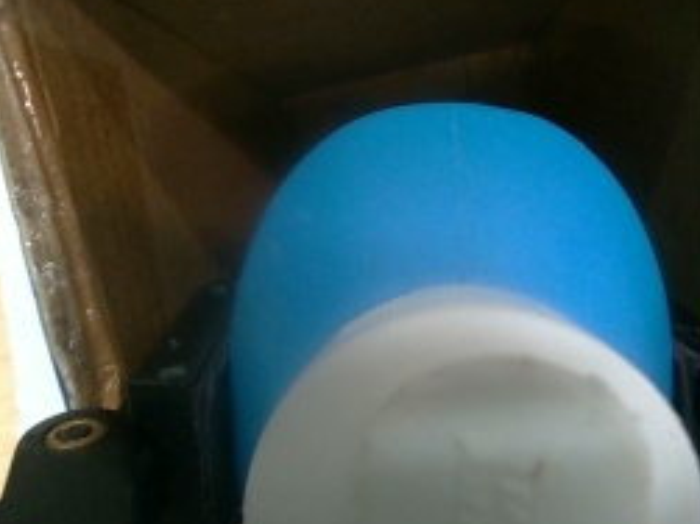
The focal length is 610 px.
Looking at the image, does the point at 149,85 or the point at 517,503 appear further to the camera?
the point at 149,85

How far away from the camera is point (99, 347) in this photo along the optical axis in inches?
2.68

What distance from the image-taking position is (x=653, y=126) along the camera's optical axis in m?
0.113

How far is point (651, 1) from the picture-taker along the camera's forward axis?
0.358 feet

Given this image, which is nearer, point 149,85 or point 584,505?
point 584,505

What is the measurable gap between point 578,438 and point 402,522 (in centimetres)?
1.8

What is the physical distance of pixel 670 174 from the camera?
0.108 metres

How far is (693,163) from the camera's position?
9.1 cm

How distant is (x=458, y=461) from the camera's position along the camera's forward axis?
0.055 meters

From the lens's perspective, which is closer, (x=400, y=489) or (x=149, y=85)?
(x=400, y=489)

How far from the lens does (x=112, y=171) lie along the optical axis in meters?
0.091

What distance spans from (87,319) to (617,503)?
6.5cm

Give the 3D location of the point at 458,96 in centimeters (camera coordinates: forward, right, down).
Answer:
(22.5, 4.1, -6.2)

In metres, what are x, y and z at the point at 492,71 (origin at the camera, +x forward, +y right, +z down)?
(0.222, 0.053, -0.070)

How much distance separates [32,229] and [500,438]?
0.060m

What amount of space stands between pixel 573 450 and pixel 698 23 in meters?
0.074

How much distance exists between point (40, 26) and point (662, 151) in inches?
4.05

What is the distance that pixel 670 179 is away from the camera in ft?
0.354

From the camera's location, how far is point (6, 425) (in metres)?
0.274

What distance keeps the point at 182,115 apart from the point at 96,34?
0.101ft

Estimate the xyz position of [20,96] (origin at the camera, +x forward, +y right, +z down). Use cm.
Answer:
(7.3, -3.9, -2.0)
